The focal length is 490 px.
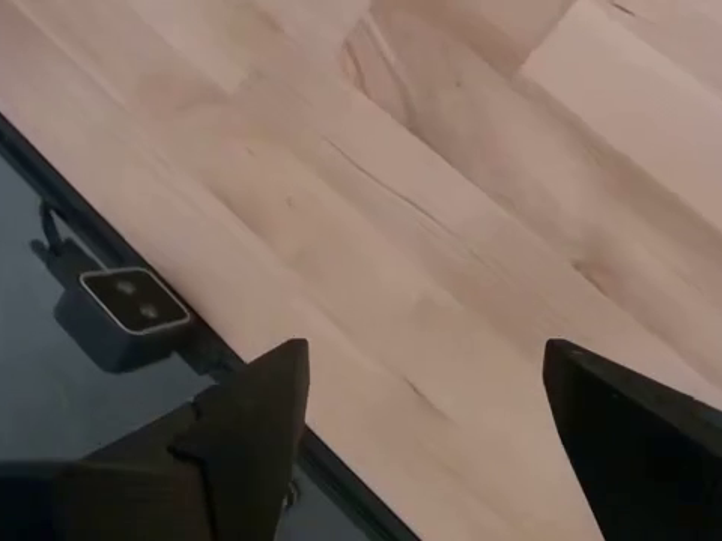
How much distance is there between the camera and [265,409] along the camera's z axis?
0.078 metres

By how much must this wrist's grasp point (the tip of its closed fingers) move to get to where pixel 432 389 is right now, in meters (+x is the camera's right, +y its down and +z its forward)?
(0.020, 0.039, 0.130)

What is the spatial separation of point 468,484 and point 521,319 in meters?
0.086

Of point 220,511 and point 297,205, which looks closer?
point 220,511

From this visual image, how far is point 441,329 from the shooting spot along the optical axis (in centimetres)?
23.6

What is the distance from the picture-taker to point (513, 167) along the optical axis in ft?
0.732

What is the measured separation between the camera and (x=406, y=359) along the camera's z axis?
0.242m

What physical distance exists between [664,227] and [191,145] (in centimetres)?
24.1

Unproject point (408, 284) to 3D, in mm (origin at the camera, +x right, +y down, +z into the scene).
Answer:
(24, 7, 240)

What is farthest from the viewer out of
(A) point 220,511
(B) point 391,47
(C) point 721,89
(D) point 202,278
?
(D) point 202,278

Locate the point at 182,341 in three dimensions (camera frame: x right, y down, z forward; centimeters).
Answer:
(-9.4, 3.8, 26.2)

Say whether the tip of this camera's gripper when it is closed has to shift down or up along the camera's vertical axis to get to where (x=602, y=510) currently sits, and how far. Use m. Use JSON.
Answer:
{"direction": "down", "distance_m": 0.022}

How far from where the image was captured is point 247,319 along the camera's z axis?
268mm

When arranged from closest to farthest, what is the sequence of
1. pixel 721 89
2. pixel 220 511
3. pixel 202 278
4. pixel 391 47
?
pixel 220 511 → pixel 721 89 → pixel 391 47 → pixel 202 278

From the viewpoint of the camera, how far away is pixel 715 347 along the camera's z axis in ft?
0.656

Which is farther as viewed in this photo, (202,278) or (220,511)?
(202,278)

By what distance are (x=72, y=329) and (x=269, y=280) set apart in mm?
94

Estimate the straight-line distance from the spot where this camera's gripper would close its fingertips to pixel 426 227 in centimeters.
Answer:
13.5

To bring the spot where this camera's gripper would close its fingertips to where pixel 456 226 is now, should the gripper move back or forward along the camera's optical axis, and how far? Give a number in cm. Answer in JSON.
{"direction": "forward", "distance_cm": 12.4}

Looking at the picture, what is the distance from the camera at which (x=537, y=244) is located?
221 millimetres

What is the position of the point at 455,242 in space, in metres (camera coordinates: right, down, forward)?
(0.045, -0.013, 0.233)

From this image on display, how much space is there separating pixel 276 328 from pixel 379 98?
0.427ft

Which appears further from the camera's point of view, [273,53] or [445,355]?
[273,53]

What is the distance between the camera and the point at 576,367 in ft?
0.289

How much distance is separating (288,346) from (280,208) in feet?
0.546

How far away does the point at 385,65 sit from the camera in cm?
24.0

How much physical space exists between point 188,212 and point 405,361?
5.73 inches
